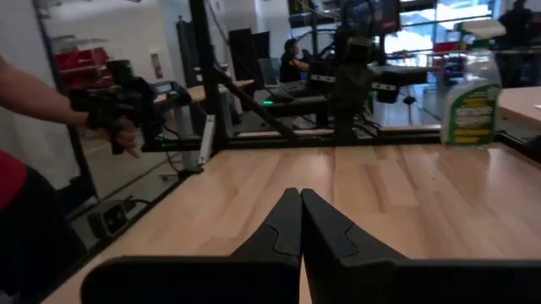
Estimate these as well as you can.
(1) distance camera pixel column 282, row 186
Solution: Depth: 55.7 centimeters.
(2) Need depth of pixel column 216, row 81 from the camera.
Solution: Close to 75.2 centimeters.
(3) Which of these is closer to the viewer: pixel column 94, row 253 or pixel column 148, row 141?
Solution: Should be pixel column 94, row 253.
(4) If you stretched a string from pixel column 282, row 186 straight to pixel column 494, row 36, how long would it be?
Solution: 54.2 centimeters
(5) If I'm looking through this camera, how far away is pixel column 234, row 169?
Solution: Depth: 67.2 centimeters.
(6) Tell me how far into the scene pixel column 294, row 165 sits, measured from the camera.
Solution: Estimated at 65.5 centimeters.
